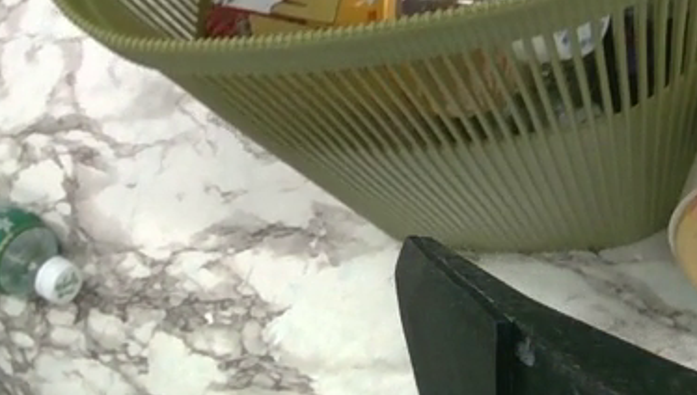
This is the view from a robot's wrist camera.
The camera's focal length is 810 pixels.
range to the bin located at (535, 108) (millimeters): 279
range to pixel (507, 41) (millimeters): 219
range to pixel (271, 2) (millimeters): 319
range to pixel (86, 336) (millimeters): 566
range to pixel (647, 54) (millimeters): 268
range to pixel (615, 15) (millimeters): 233
